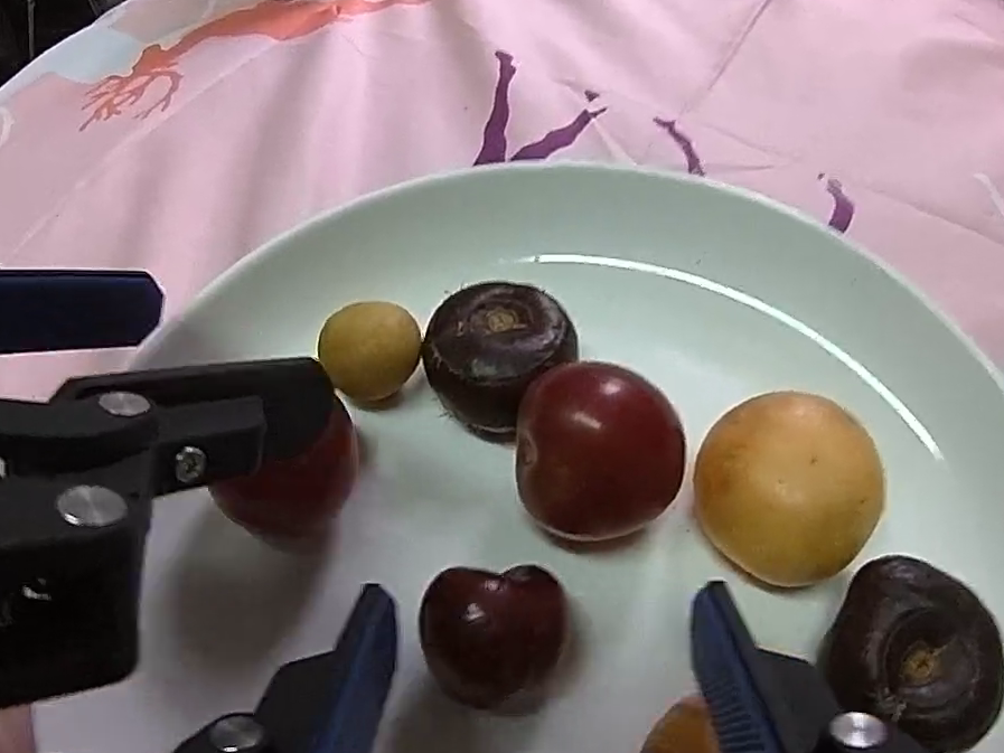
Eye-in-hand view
What does the dark cherry-like fruit measure across? (in centimetres) No need to be exact. Say it as you would aloud.
=> three centimetres
The white plate — depth? (in centimetres) No need to be exact. Say it as you would aloud.
=> nineteen centimetres
If I'm looking through this camera, how far away is the plum? (in centimetres) No need to be exact. Say it as you would aloud.
=> fourteen centimetres
